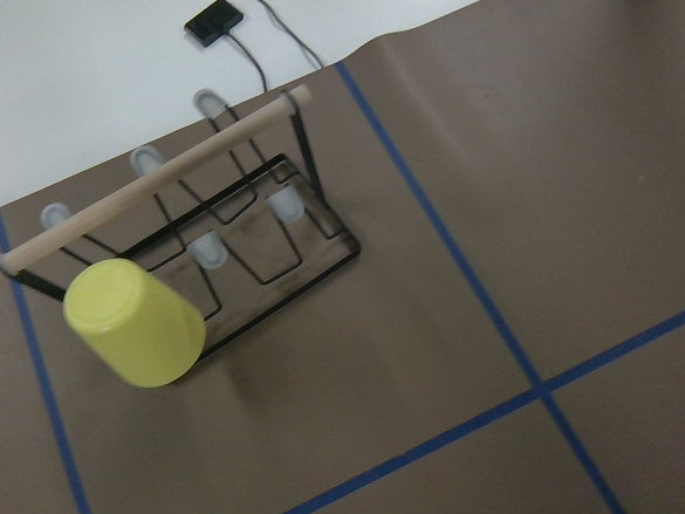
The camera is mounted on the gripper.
Give the depth of point column 581, row 27 relative to the camera. Answer: Approximately 59.6 centimetres.
what depth is point column 240, row 506 at Answer: 45.6 centimetres or so.
Report the point-to-point distance between point column 77, row 27 and point column 240, row 506. Answer: They're about 69.7 centimetres apart.
